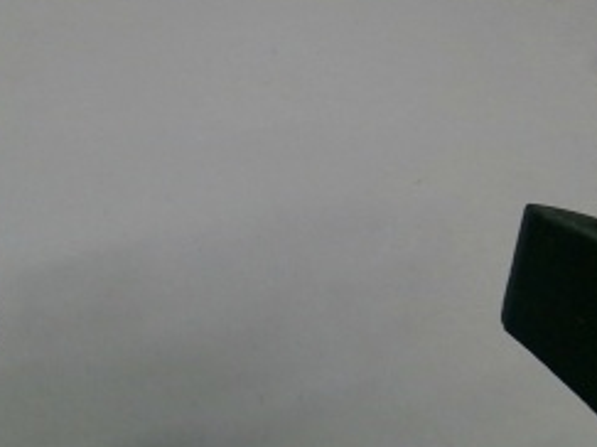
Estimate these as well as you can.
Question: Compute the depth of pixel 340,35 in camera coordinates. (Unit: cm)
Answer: 23.2 cm.

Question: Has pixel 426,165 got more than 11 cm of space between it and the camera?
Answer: Yes.

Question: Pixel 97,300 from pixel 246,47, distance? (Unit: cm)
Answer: 12.3 cm.

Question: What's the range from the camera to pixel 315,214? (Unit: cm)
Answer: 17.7 cm.

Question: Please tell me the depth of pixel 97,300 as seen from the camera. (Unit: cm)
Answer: 14.3 cm.

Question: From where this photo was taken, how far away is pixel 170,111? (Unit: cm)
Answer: 18.8 cm.

